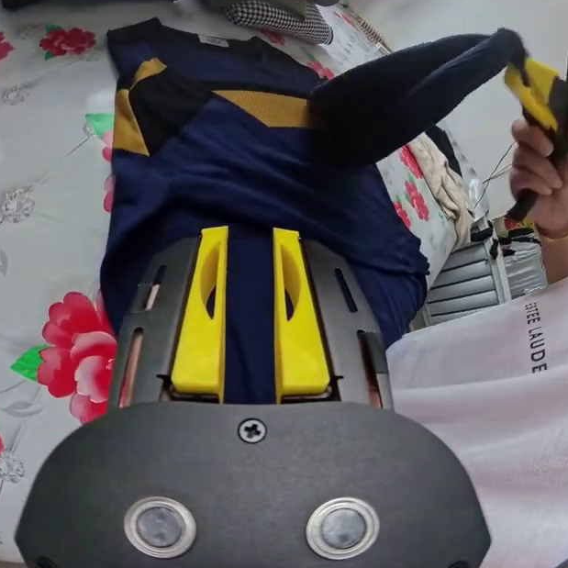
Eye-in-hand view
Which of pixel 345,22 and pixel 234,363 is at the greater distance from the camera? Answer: pixel 345,22
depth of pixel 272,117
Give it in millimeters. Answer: 392
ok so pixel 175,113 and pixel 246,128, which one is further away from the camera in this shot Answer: pixel 246,128
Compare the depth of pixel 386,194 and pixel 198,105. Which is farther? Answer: pixel 386,194
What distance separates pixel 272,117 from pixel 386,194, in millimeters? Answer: 343
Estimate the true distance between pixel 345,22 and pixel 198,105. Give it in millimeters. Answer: 1640
